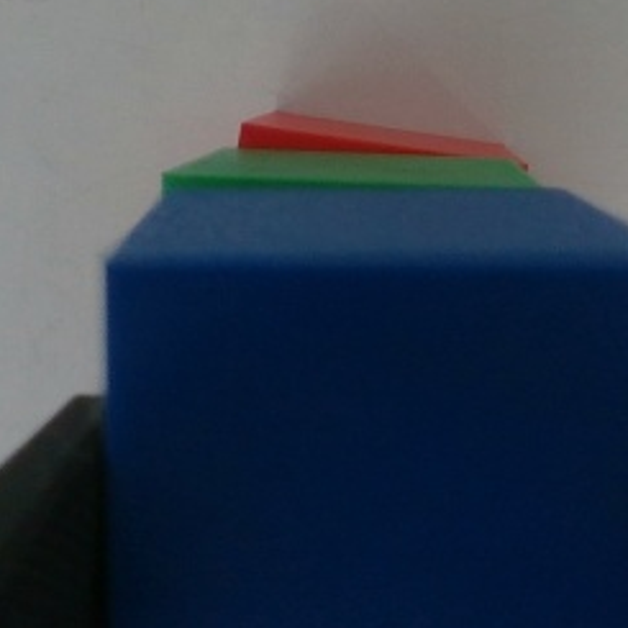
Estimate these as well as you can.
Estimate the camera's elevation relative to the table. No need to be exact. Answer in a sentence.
The camera is at 0.25 m.
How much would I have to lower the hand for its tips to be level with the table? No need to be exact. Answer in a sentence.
I'd estimate 0.13 m.
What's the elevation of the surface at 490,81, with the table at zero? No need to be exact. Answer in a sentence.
It's 0.00 m up.
